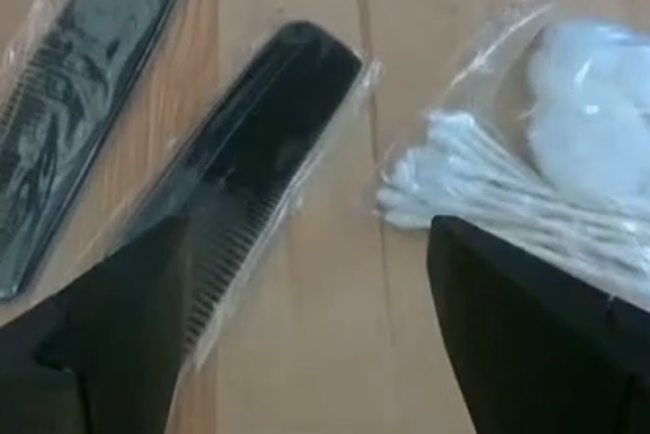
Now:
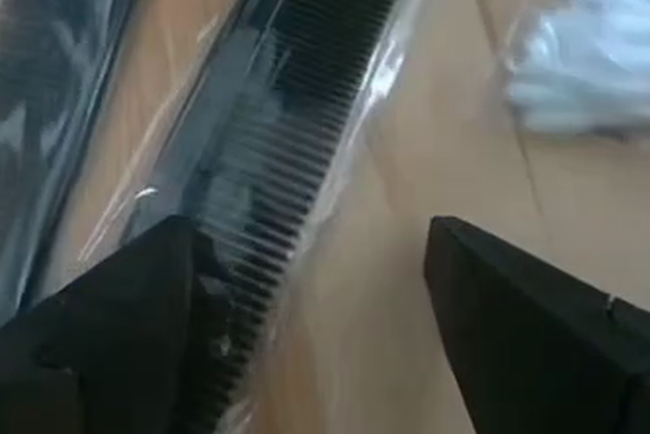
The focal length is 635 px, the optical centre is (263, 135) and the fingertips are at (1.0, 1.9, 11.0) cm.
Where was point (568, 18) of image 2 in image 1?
[424, 153]
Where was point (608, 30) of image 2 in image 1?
[446, 166]
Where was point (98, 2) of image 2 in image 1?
[107, 77]
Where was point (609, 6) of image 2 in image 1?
[451, 151]
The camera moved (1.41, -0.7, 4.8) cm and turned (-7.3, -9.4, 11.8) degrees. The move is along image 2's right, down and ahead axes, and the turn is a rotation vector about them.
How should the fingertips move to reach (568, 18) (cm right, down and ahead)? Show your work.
In image 1: (424, 153)
Lens distortion: small
With the camera's turn undone = (424, 153) rotated by (7.3, 9.4, -11.8) degrees = (534, 24)
Parallax in x = 534 - 568 = -34 px
Pixels from centre = 534 - 263 = 271 px
Depth = (focal length * move right - pixels from centre * move ahead) / parallax = (635 * 1.41 - 271 * 4.8) / (-34) = (895.35 - 1300.8) / (-34) = -405.45 / (-34) = 11.9 cm
Right of the camera = (x - centre x) * depth / focal length = (568 - 263) * 11.9 / 635 = 5.7 cm
Down from the camera = (y - centre y) * depth / focal length = (18 - 135) * 11.9 / 635 = -2.2 cm
From the fingertips = (right, down, depth) - fingertips = (5.7, -2.2, 11.9) - (1.0, 1.9, 11.0) = (4.7, -4.1, 0.9) cm
Between the fingers? no
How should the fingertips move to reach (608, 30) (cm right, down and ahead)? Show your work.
In image 1: (446, 166)
Lens distortion: small
With the camera's turn undone = (446, 166) rotated by (7.3, 9.4, -11.8) degrees = (561, 33)
Parallax in x = 561 - 608 = -47 px
Pixels from centre = 561 - 263 = 298 px
Depth = (focal length * move right - pixels from centre * move ahead) / parallax = (635 * 1.41 - 298 * 4.8) / (-47) = (895.35 - 1430.4) / (-47) = -535.05 / (-47) = 11.4 cm
Right of the camera = (x - centre x) * depth / focal length = (608 - 263) * 11.4 / 635 = 6.2 cm
Down from the camera = (y - centre y) * depth / focal length = (30 - 135) * 11.4 / 635 = -1.9 cm
From the fingertips = (right, down, depth) - fingertips = (6.2, -1.9, 11.4) - (1.0, 1.9, 11.0) = (5.2, -3.8, 0.4) cm
Between the fingers? no
